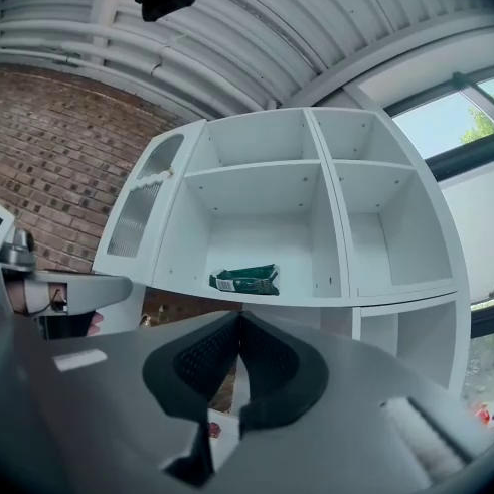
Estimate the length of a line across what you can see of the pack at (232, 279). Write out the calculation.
Actual span ≈ 13.6 cm
Endpoints: (209, 279), (274, 279)
Span in the image = 274 - 209 = 65 px
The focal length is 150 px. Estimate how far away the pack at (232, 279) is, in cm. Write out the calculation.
Distance = focal length × actual span / span in the image = 150 × 13.6 / 65 = 31.4 cm
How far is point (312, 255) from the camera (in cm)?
46.0
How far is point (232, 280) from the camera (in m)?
0.301
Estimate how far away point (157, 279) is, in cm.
31.8
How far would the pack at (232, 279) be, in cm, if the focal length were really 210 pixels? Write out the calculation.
Distance = focal length × actual span / span in the image = 210 × 13.6 / 65 = 43.9 cm
